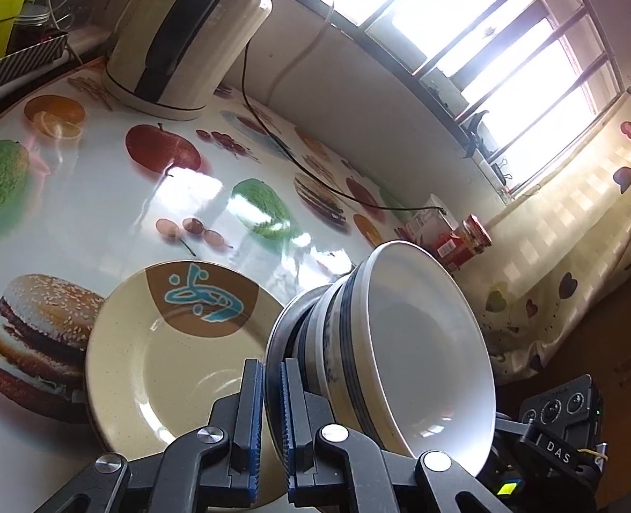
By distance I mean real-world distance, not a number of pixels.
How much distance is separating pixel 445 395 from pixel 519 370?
0.714 m

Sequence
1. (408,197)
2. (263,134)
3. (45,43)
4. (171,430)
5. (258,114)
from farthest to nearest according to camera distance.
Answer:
(408,197), (258,114), (263,134), (45,43), (171,430)

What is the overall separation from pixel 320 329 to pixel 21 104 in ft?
1.090

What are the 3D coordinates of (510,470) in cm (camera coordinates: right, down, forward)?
(16.0, 15.8, 18.3)

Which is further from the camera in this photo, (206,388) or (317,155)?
(317,155)

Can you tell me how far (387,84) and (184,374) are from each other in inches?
23.62

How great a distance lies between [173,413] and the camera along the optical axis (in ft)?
0.469

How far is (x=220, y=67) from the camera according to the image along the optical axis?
325 mm

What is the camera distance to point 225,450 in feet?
0.233

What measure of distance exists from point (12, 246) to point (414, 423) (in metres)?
0.262

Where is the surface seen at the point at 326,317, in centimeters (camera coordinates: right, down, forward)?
(0.4, 2.4, 12.6)

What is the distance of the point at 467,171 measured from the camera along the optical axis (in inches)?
27.70

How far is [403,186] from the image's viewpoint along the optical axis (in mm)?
725

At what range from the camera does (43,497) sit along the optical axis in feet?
0.272

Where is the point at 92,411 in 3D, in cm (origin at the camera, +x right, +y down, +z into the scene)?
(-9.5, 6.6, 10.7)

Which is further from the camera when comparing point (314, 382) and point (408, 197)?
point (408, 197)

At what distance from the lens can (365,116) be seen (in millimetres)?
605

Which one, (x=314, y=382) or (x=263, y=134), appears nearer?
(x=314, y=382)

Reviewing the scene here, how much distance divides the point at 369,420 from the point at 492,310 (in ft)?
2.309

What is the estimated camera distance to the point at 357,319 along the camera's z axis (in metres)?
0.114

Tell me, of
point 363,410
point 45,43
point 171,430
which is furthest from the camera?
point 45,43

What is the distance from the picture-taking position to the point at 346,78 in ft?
1.802

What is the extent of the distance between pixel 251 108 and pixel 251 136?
0.101 metres
